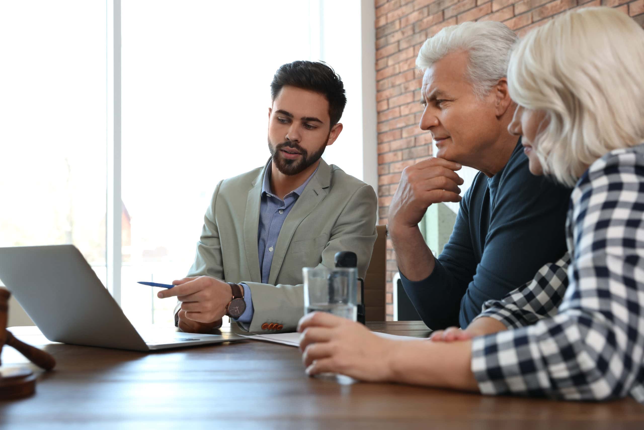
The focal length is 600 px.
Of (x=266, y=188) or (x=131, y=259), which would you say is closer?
(x=266, y=188)

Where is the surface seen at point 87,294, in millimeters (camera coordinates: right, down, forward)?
(-422, 143, 1080)

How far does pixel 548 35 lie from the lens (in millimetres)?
921

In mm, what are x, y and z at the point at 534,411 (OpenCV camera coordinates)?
(236, 218, 667)

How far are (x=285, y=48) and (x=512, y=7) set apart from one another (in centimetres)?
203

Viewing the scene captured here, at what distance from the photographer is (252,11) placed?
5.01 meters

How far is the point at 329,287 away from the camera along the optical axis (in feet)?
3.01

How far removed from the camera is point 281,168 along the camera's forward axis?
80.0 inches

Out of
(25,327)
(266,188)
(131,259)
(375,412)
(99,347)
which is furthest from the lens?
(131,259)

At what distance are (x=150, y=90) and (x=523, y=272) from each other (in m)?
3.80

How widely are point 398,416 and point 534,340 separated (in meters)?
0.19

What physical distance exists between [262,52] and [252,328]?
12.9ft

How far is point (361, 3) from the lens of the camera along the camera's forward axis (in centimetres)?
505

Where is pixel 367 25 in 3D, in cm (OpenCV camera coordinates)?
(38, -160, 507)

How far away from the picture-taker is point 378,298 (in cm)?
209

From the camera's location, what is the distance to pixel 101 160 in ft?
13.9

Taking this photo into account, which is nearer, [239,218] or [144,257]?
[239,218]

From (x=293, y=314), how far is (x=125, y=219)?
3.11m

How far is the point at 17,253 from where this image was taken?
1.14 m

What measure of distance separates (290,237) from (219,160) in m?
3.01

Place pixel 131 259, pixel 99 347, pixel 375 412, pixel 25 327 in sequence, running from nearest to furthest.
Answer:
pixel 375 412 < pixel 99 347 < pixel 25 327 < pixel 131 259

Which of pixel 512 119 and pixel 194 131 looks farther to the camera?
pixel 194 131

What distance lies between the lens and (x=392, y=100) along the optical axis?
4852 mm
